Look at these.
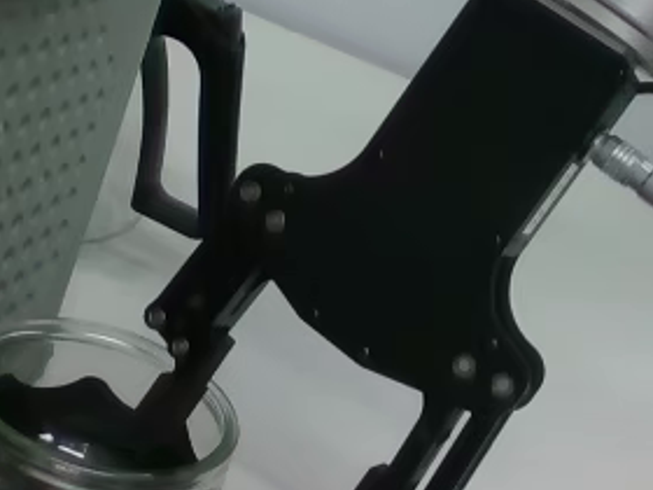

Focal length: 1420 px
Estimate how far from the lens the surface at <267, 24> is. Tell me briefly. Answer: Looks like 978 millimeters.
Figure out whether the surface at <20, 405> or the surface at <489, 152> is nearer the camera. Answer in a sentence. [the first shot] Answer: The closer one is the surface at <489, 152>.
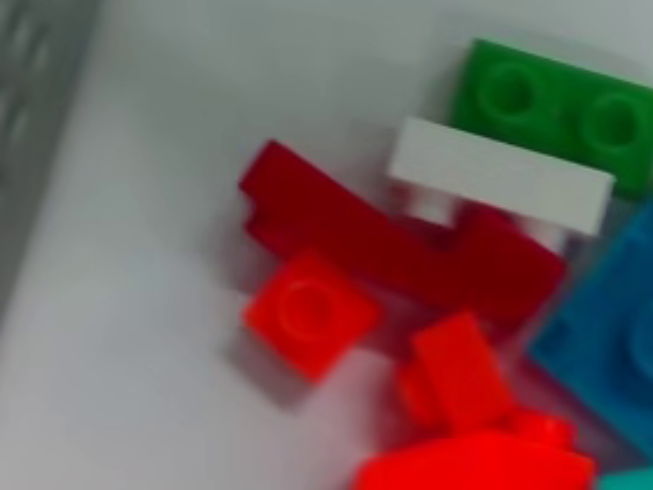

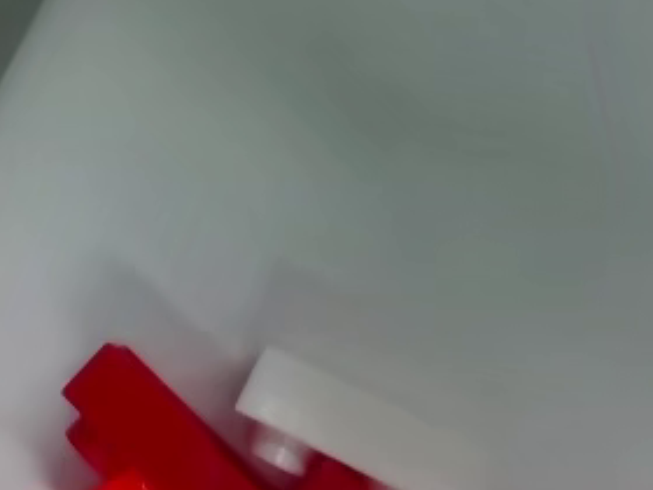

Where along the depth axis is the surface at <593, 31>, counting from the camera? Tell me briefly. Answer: About 201 millimeters.
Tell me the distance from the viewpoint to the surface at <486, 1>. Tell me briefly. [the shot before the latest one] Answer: Looks like 226 millimeters.
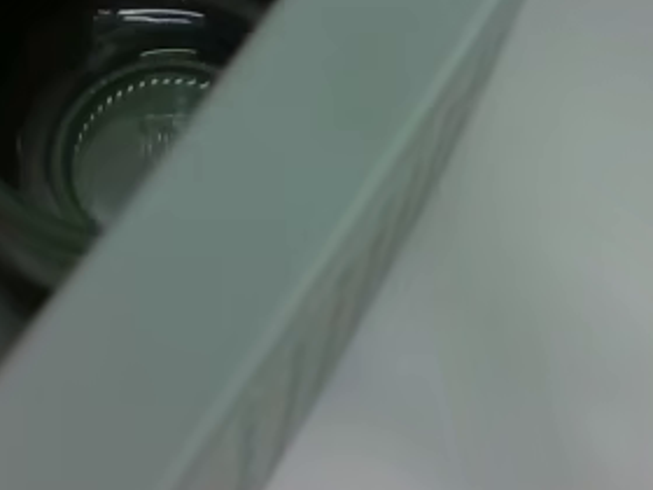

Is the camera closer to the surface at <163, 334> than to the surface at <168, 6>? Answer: Yes
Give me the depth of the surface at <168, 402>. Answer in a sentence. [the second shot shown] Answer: I'd estimate 222 millimeters.
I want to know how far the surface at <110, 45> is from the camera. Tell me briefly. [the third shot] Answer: Estimated at 202 millimeters.
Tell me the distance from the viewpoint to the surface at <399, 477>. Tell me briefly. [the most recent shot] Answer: Looks like 225 millimeters.
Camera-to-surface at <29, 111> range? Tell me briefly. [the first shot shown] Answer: Roughly 347 millimeters.
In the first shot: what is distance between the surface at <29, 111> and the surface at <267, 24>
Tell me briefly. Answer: Best guess: 643 millimeters.
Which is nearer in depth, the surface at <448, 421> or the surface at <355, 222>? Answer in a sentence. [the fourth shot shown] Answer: The nearer one is the surface at <355, 222>.
